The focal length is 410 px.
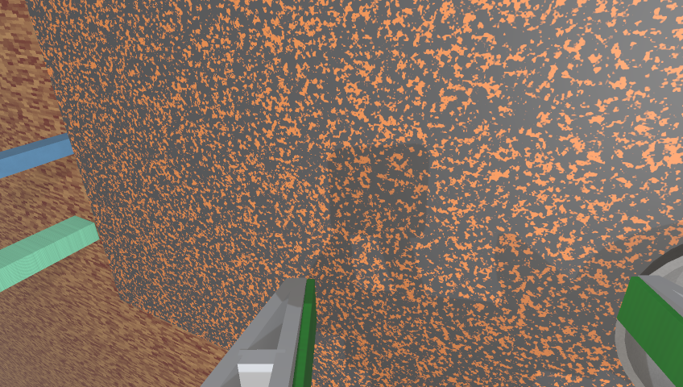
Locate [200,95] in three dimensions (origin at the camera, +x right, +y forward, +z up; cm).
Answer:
(-8.4, 24.2, 5.8)

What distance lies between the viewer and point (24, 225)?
7.141ft

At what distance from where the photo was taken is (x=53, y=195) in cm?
188.6

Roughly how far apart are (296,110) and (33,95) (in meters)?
1.884

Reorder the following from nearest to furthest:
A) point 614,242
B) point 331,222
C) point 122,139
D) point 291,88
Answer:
point 614,242, point 291,88, point 331,222, point 122,139

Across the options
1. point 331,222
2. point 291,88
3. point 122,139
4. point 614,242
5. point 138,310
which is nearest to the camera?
point 614,242

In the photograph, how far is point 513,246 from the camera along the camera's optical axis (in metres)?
0.190

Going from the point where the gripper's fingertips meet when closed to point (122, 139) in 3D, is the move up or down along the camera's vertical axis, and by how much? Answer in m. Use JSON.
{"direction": "up", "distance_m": 0.062}

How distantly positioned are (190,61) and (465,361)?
0.767 feet

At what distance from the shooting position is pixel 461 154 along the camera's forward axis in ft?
0.601

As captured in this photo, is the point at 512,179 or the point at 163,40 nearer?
the point at 512,179

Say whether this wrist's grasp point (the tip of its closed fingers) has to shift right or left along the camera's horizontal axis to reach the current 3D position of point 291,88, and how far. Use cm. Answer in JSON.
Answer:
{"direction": "left", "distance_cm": 5.4}

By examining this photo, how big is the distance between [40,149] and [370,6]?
157.6 centimetres

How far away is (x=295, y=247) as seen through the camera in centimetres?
25.7

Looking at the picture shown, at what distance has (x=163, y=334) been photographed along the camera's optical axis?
6.382ft

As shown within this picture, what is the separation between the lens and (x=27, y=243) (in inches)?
65.27

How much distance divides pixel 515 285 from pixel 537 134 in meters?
0.076

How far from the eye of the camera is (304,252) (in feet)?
0.839

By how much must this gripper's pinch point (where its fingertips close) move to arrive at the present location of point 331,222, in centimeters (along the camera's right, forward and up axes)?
(-3.4, 14.5, 0.6)

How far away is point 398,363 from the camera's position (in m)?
0.257

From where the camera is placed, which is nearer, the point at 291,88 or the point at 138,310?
the point at 291,88

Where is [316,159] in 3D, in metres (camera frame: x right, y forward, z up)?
(-0.014, 0.222, 0.019)

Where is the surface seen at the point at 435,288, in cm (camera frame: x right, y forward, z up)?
(5.1, 22.0, -5.1)

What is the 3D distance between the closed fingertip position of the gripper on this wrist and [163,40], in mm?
228

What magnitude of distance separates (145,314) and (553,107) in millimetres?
2151

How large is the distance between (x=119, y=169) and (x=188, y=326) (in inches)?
5.91
